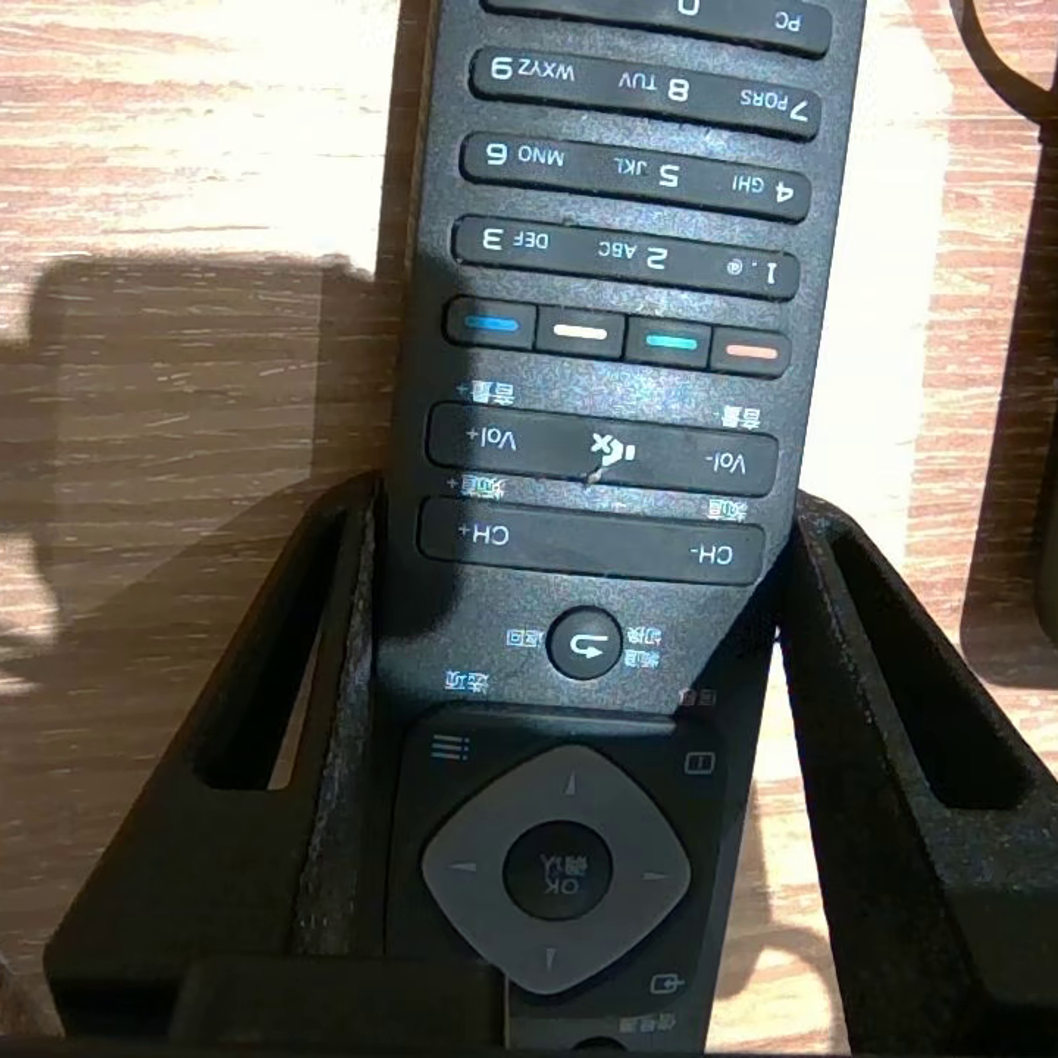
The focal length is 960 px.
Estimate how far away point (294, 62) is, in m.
0.12
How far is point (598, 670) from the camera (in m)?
0.10
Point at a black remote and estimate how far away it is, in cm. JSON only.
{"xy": [634, 149], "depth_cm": 9.3}
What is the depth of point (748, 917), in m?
0.15
